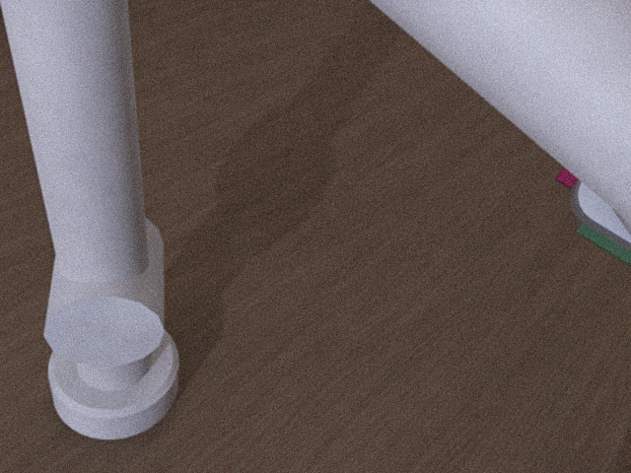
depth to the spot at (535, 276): 64.2 centimeters
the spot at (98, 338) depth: 39.0 centimeters
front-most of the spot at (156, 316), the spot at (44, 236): The spot at (156, 316)
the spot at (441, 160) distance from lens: 75.5 centimeters
